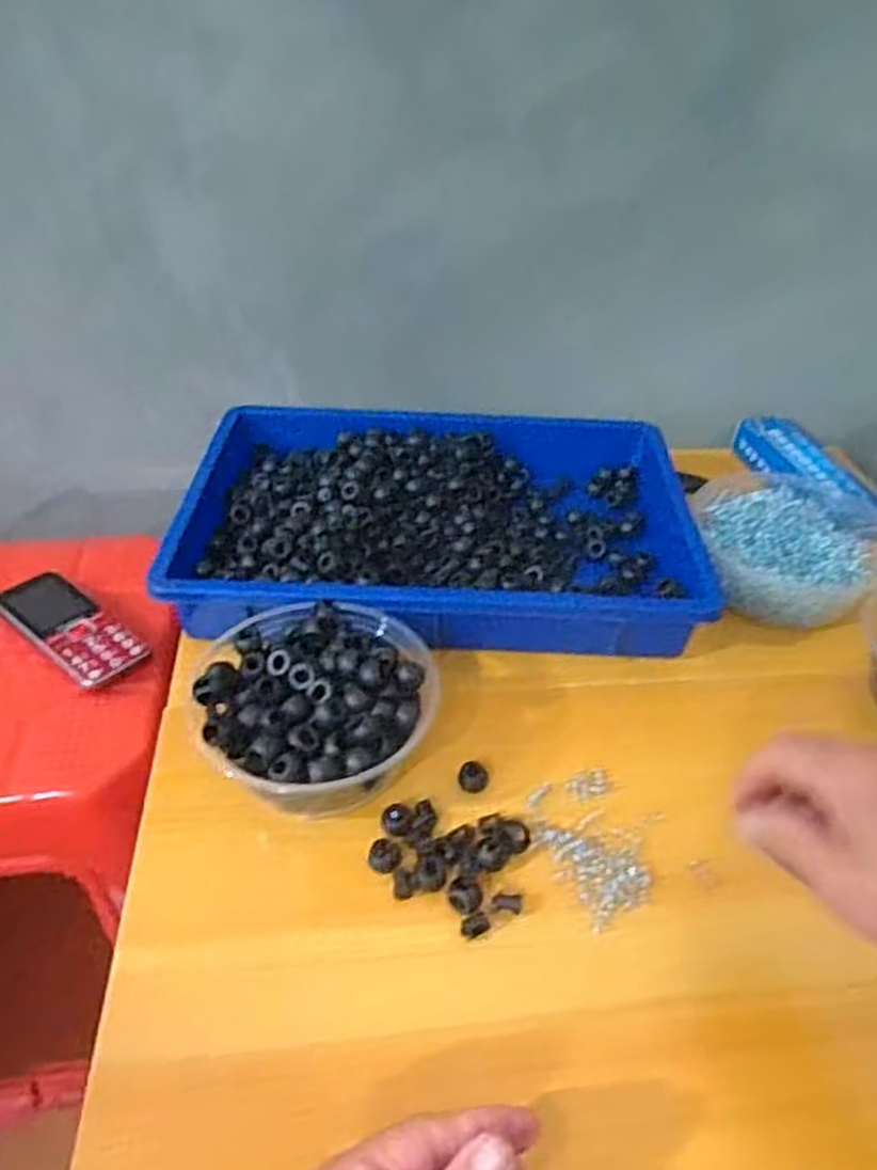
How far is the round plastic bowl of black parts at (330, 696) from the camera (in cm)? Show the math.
Opposite edges: (191, 701), (439, 701)
Actual size ≈ 14.1 cm
Apparent size = 439 - 191 = 248 px
Focal length ≈ 800 px
Distance = focal length × actual size / apparent size = 800 × 14.1 / 248 = 45.5 cm
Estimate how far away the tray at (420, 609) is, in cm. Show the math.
Opposite edges: (151, 565), (721, 591)
Actual size ≈ 42.6 cm
Apparent size = √((721 - 151)² + (591 - 565)²) = 571 px
Distance = focal length × actual size / apparent size = 800 × 42.6 / 571 = 59.7 cm
